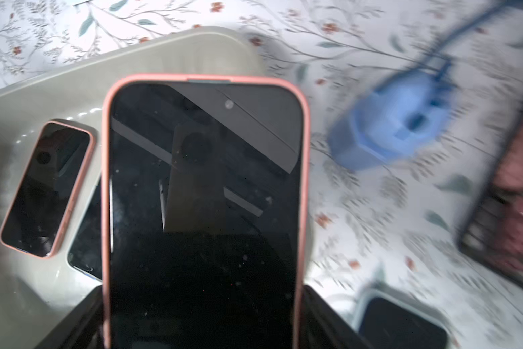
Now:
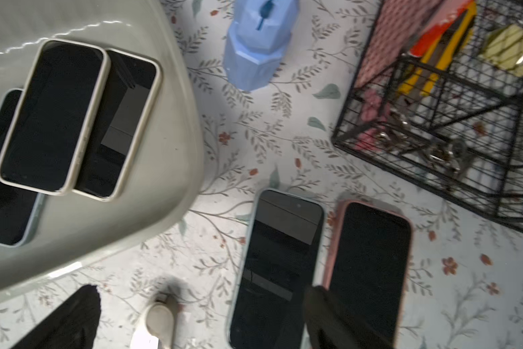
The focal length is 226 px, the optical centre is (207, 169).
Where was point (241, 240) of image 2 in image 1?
hidden
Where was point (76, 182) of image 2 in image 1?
hidden
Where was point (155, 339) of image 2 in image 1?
out of view
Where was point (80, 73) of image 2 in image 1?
hidden
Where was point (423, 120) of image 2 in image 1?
out of view
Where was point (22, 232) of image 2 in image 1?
hidden
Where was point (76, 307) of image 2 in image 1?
on the gripper
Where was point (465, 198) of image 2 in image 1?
out of view
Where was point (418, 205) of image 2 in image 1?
out of view
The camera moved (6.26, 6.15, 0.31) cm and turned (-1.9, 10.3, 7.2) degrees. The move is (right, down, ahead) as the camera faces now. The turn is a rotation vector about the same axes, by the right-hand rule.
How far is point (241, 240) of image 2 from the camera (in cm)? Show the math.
Same point in image 1: hidden, so can't triangulate
Depth ≈ 23.6 cm
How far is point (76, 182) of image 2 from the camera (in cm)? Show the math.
Same point in image 1: hidden, so can't triangulate
Depth ≈ 23.4 cm
